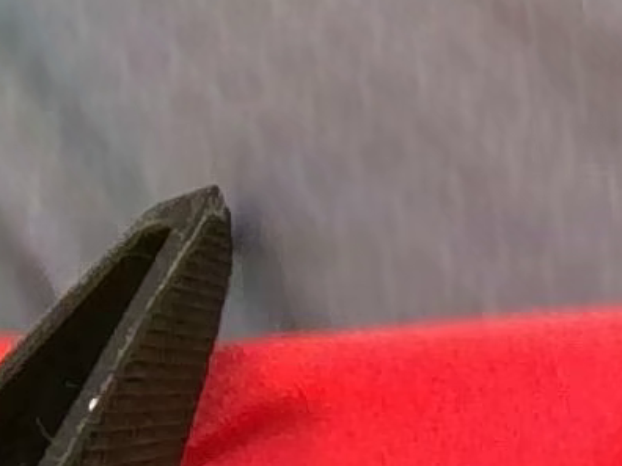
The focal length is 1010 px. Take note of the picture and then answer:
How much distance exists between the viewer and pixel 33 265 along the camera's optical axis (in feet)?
0.41

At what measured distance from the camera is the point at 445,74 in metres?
0.12

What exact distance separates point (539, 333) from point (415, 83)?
32 mm

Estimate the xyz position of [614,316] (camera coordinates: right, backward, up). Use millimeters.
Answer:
(34, -109, -9)

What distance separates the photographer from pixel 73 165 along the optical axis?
0.414 feet

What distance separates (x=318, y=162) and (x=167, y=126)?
0.02m

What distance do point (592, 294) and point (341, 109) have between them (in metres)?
0.04

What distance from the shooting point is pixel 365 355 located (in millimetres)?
115

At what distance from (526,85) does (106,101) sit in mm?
49

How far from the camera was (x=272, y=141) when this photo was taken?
121 millimetres

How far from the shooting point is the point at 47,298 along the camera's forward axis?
0.413 ft

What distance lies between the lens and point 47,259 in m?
0.13

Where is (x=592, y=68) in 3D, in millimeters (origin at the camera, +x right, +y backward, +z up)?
(32, -112, 19)

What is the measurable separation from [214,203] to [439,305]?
0.089ft

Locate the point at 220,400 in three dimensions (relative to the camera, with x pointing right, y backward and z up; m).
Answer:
(-0.010, -0.119, -0.019)

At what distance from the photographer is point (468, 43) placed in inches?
4.57

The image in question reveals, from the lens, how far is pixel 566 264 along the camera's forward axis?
0.11 meters
